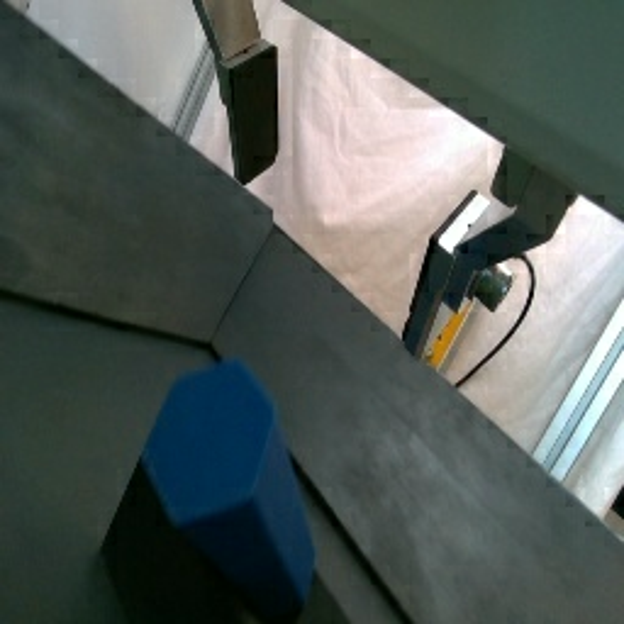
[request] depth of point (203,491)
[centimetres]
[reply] about 13.0 centimetres
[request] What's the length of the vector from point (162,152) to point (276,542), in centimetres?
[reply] about 42.4 centimetres
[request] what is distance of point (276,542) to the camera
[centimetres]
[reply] about 16.1 centimetres
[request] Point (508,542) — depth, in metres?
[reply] about 0.369 metres
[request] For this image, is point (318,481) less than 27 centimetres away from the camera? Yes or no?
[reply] no
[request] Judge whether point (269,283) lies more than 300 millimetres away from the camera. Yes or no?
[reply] yes
